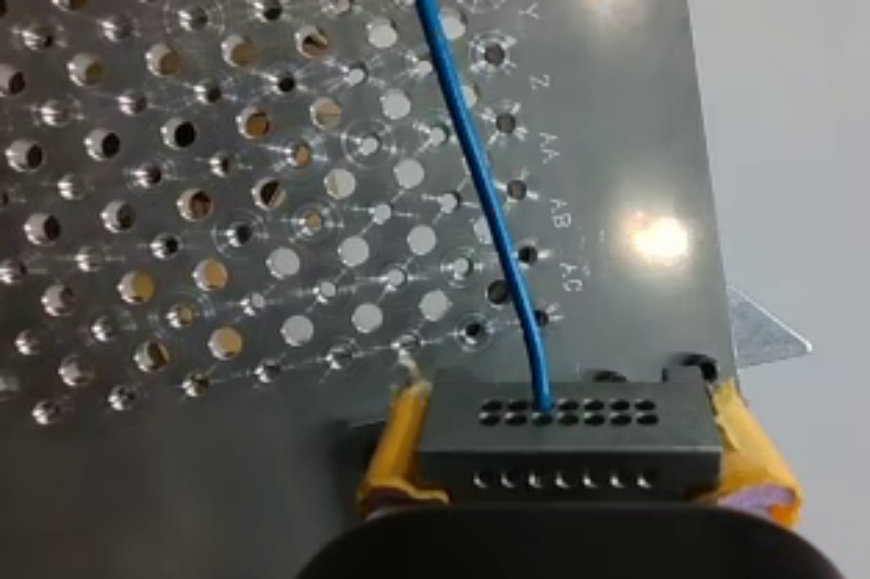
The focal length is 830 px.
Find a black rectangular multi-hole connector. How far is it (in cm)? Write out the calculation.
Position in the image: (622, 444)
Opposite edges: (422, 441), (718, 441)
Apparent size = 718 − 422 = 296 px
True size ≈ 4.2 cm
Distance from the camera = focal length × true size / apparent size = 830 × 4.2 / 296 = 11.8 cm
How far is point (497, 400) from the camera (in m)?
0.128
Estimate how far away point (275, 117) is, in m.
0.237
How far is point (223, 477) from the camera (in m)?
0.243
